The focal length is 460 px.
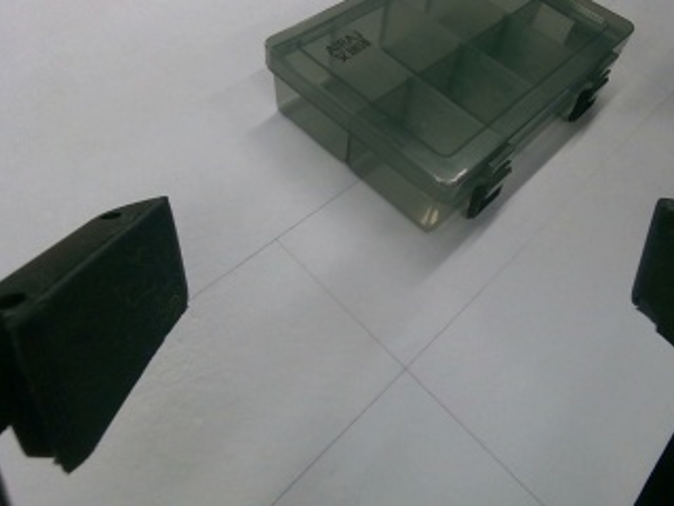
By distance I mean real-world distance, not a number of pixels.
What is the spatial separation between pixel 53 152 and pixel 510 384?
26.7cm

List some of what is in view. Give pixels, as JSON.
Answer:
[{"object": "box", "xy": [449, 89]}]

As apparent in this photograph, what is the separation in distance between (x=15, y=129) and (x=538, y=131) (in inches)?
11.88

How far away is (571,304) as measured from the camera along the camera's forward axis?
228 millimetres

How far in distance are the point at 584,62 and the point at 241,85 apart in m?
0.211

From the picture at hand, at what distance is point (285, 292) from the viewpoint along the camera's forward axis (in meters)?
0.225

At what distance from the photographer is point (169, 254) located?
0.291ft

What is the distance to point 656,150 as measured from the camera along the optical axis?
0.289m

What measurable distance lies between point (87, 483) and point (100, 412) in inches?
5.43

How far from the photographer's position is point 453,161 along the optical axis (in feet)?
0.702

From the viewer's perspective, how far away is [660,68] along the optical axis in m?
0.335

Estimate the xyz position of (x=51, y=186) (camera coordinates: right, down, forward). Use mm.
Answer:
(-147, -34, 250)

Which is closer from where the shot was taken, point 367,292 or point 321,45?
point 367,292

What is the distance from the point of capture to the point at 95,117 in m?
0.277

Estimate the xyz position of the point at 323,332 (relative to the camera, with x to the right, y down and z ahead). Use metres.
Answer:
(-0.006, 0.037, 0.215)

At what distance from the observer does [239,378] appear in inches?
7.98

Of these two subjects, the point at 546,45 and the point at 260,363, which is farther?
the point at 546,45

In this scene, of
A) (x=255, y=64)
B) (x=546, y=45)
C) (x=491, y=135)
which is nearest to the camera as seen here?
(x=491, y=135)
